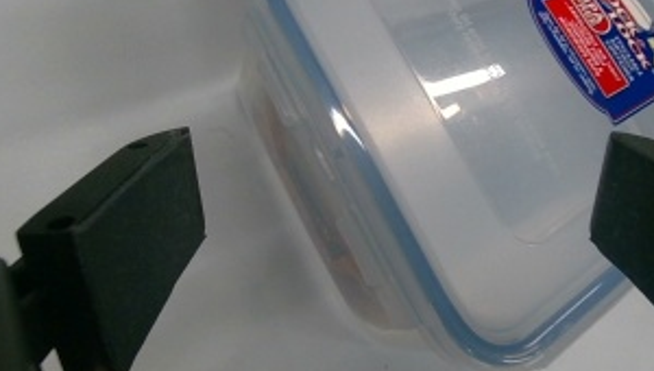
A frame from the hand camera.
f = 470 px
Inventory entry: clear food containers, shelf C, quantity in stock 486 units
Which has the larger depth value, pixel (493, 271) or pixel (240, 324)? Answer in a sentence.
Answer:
Between pixel (493, 271) and pixel (240, 324), the one lying at greater depth is pixel (240, 324).
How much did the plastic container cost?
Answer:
The photo can't tell me that.
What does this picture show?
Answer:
A clear plastic container with a blue seal around its lid and a red and blue label sits on a pale surface, with two dark gripper fingers in the foreground.
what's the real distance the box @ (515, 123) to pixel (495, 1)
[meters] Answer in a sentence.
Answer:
Measured in 3D, the distance from the box @ (515, 123) to pixel (495, 1) is 0.038 meters.
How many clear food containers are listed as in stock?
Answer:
486 units
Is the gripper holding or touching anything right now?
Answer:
No, its fingers are open and it doesn't appear to be holding anything.
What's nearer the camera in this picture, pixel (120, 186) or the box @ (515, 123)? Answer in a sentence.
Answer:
For pixel (120, 186) versus the box @ (515, 123), closer to the camera is pixel (120, 186).
